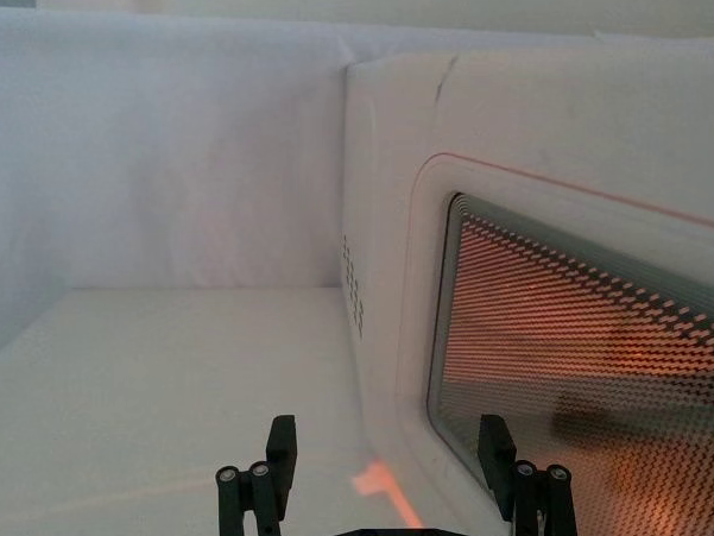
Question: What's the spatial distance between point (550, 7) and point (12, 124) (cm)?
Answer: approx. 63.7 centimeters

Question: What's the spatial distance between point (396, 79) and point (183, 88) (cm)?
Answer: approx. 33.0 centimeters

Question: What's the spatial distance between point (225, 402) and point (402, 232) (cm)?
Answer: approx. 23.2 centimeters

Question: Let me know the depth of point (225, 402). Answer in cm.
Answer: approx. 38.8 centimeters

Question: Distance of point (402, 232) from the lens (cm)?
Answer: approx. 24.8 centimeters

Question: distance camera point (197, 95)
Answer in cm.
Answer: approx. 48.7 centimeters

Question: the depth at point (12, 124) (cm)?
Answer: approx. 48.2 centimeters

